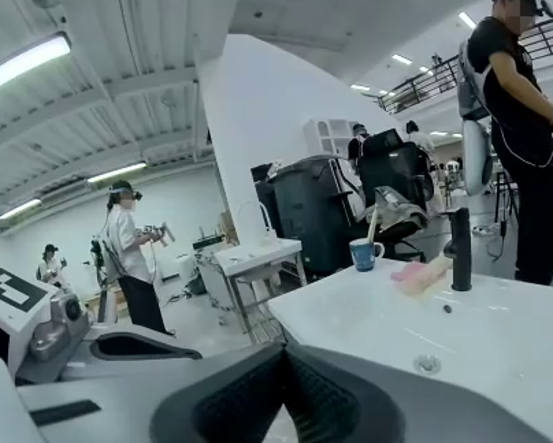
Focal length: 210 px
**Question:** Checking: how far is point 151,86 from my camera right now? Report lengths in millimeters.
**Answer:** 1928

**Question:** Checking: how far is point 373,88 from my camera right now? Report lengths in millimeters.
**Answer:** 7216

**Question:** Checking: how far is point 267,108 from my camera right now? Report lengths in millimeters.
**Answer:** 2804

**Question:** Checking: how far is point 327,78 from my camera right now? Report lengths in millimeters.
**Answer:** 3389

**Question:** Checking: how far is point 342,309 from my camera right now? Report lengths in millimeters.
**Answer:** 443

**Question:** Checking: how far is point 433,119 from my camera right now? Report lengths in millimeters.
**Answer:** 4812

